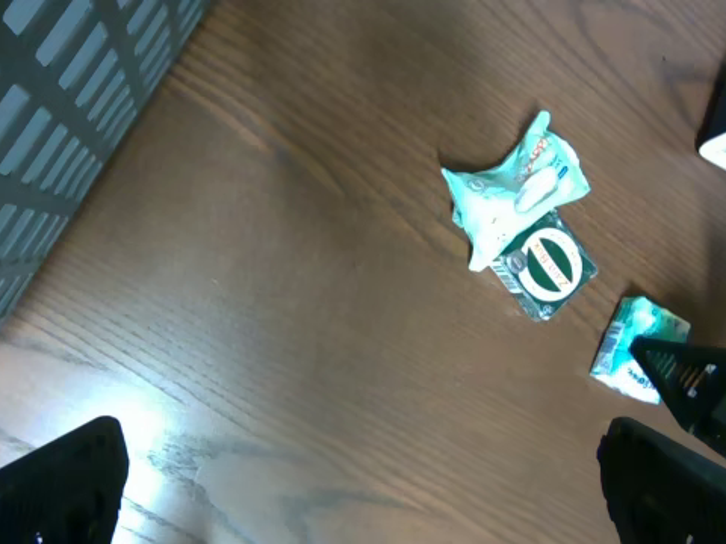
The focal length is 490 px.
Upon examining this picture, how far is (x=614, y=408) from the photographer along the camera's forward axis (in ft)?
1.38

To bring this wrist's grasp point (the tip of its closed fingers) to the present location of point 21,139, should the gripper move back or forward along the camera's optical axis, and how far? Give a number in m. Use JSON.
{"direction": "forward", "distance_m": 0.094}

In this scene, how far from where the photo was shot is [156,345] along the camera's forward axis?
1.084 feet

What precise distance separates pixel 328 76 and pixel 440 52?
92mm

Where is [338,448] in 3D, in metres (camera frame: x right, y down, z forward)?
(-0.019, 0.130, 0.361)

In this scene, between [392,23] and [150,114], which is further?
[392,23]

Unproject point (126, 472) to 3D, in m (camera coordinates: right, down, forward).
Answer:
(-0.049, 0.041, 0.100)

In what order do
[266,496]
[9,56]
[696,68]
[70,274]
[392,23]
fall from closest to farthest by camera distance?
[9,56] → [70,274] → [266,496] → [392,23] → [696,68]

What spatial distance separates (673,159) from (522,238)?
0.608 ft

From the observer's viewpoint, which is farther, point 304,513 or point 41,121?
point 304,513

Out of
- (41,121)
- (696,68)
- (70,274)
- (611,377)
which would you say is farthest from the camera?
(696,68)

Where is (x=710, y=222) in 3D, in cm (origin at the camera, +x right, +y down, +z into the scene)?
(31.6, -4.5, 44.5)

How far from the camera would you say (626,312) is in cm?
40.7

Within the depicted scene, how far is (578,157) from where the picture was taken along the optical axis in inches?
16.19

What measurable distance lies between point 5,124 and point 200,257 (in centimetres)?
17.2

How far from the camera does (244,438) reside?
1.130 ft

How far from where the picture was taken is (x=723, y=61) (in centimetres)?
45.1

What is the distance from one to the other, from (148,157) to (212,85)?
6.7 centimetres

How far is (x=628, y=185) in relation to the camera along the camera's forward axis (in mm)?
424

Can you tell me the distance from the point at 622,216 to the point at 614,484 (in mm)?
389

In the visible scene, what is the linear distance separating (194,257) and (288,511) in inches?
7.62

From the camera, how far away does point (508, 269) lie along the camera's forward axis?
0.37m

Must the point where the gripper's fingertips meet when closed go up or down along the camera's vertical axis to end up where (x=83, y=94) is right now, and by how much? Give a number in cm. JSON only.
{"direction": "up", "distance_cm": 11.4}

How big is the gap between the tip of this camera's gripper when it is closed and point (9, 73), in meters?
0.16

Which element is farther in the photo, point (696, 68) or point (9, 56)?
point (696, 68)

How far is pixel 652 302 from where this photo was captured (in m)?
0.43

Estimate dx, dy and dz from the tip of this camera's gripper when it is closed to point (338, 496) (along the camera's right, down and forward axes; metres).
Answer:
(-0.017, 0.132, 0.266)
